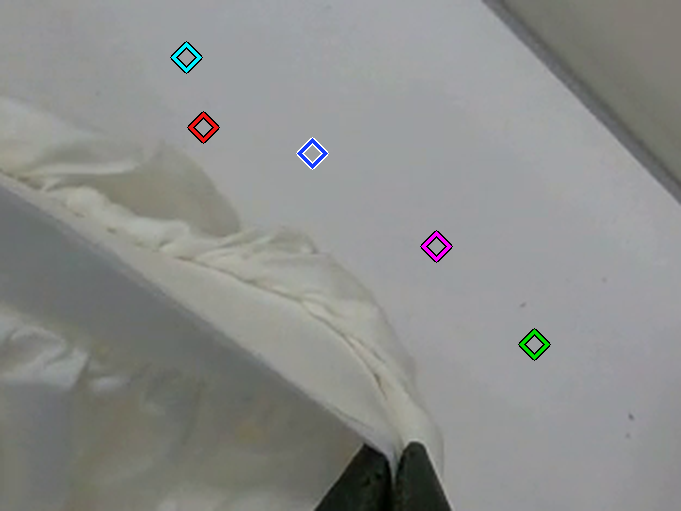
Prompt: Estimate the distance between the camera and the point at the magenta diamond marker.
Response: 524 mm

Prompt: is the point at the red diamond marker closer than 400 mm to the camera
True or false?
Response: false

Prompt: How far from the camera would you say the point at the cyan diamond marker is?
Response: 506 mm

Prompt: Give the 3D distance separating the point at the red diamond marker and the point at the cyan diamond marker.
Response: 43 mm

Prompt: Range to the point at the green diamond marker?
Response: 526 mm

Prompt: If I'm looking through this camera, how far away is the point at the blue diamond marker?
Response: 515 mm

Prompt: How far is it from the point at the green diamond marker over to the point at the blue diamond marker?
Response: 179 mm

